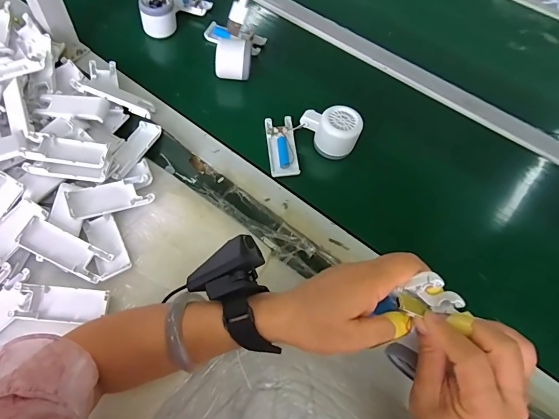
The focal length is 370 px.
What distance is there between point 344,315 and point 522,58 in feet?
2.216

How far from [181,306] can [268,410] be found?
0.524 feet

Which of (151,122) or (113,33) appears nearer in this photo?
(151,122)

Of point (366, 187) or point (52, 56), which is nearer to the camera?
point (52, 56)

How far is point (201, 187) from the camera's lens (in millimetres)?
499

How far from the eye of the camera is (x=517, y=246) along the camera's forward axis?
663mm

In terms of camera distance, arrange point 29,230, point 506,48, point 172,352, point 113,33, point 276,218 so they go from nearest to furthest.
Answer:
point 172,352
point 29,230
point 276,218
point 113,33
point 506,48

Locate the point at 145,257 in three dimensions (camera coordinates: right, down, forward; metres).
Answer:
(-0.165, 0.060, 0.430)

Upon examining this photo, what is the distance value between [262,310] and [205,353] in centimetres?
6.1

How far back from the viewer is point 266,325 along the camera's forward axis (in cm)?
29.6

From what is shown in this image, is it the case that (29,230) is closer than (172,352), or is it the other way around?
(172,352)

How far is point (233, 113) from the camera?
0.609m

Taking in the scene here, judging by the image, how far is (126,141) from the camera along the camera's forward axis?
0.504 meters

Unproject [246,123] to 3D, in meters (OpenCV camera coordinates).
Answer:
(-0.058, -0.140, 0.612)

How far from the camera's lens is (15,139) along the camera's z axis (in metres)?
0.446

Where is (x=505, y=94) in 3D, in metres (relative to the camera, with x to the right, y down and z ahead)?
(0.404, -0.207, 0.743)

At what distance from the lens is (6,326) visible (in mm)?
375

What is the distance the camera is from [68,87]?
0.525 meters

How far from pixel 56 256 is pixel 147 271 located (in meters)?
0.105

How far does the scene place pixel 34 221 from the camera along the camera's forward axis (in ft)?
1.299

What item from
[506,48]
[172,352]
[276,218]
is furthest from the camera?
[506,48]

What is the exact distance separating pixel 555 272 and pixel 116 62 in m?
0.741

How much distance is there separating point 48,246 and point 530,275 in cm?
69.9
